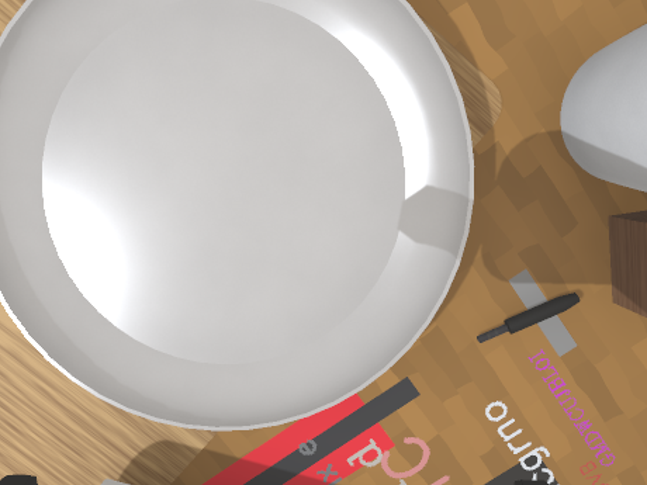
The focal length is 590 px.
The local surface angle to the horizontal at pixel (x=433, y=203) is 33 degrees.
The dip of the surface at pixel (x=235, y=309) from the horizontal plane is 0 degrees.
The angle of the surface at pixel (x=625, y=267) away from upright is 0 degrees.
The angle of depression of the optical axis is 81 degrees.
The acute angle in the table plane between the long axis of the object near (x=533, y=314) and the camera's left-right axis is 25 degrees.
